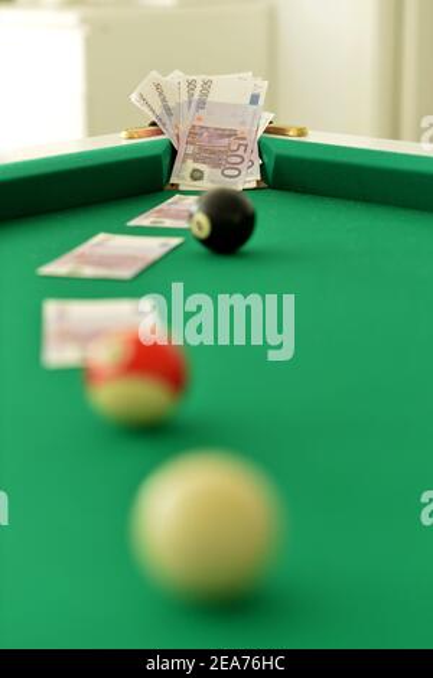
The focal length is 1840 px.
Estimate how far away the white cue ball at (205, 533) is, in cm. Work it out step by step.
Endpoints: (130, 527), (280, 527)
Actual size: about 8.4 cm
Apparent size = 280 - 130 = 150 px
Distance from the camera = focal length * actual size / apparent size = 1840 * 8.4 / 150 = 103.0 cm
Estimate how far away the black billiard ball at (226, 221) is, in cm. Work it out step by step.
Endpoints: (189, 221), (256, 221)
Actual size: about 5.8 cm
Apparent size = 256 - 189 = 67 px
Distance from the camera = focal length * actual size / apparent size = 1840 * 5.8 / 67 = 159.3 cm
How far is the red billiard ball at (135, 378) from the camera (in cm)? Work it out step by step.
Endpoints: (85, 378), (187, 378)
Actual size: about 6.7 cm
Apparent size = 187 - 85 = 102 px
Distance from the camera = focal length * actual size / apparent size = 1840 * 6.7 / 102 = 120.9 cm
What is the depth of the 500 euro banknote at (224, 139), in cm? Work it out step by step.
Endpoints: (231, 75), (204, 190)
Actual size: about 12.3 cm
Apparent size = sqrt((231 - 204)^2 + (190 - 75)^2) = 118 px
Distance from the camera = focal length * actual size / apparent size = 1840 * 12.3 / 118 = 191.8 cm
